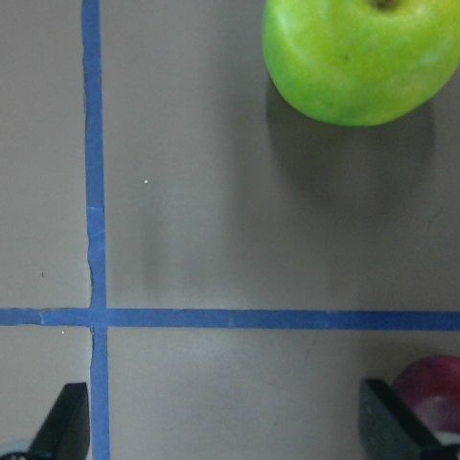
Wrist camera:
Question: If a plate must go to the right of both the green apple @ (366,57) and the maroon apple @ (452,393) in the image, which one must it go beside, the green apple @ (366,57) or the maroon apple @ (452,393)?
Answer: The maroon apple

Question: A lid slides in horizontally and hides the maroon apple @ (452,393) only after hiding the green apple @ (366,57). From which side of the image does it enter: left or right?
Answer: Left

